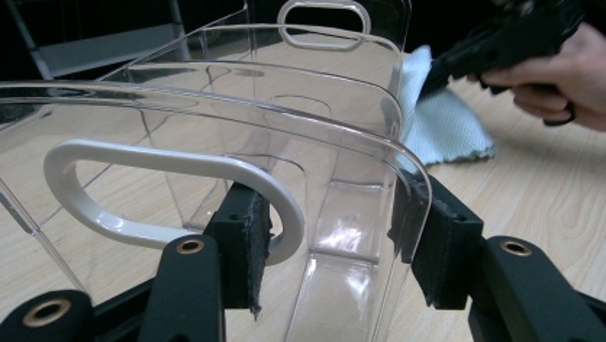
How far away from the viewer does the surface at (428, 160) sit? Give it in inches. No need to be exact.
~12 in

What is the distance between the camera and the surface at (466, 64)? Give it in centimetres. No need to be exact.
~26 cm

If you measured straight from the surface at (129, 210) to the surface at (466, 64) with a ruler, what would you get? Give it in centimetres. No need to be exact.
~30 cm

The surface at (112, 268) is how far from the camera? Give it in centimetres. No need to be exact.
~21 cm

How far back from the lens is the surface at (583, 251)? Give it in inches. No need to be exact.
~9 in

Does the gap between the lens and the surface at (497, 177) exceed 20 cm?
yes

